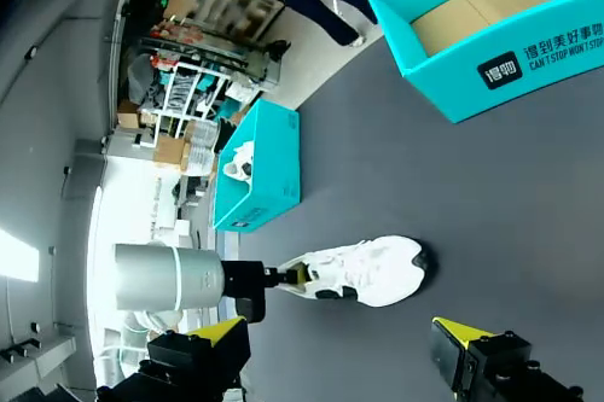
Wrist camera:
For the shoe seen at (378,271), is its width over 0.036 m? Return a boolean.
True

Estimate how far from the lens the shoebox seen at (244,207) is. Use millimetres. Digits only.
632

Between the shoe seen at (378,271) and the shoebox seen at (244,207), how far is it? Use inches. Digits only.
16.6

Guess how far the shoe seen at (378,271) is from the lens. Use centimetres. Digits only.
37.3

